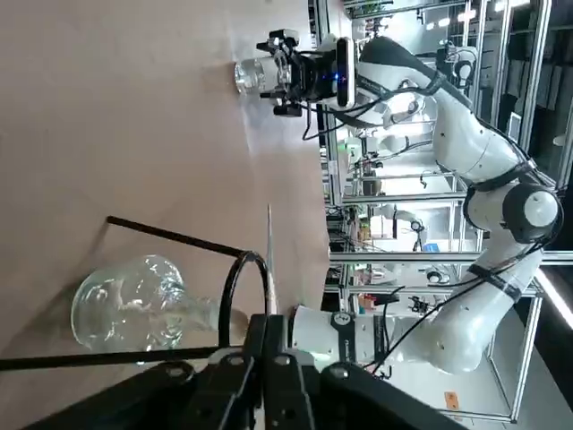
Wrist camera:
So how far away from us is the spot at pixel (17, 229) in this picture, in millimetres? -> That's 197 millimetres.
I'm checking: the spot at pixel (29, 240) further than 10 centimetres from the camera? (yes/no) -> yes
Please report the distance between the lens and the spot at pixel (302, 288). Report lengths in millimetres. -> Its depth is about 953 millimetres.
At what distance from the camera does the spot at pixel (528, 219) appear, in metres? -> Somewhere near 0.657 metres.
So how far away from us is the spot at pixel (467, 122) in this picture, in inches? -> It's roughly 27.3 inches from the lens.
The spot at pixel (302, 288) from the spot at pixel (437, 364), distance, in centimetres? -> About 38.4 centimetres, straight-line.
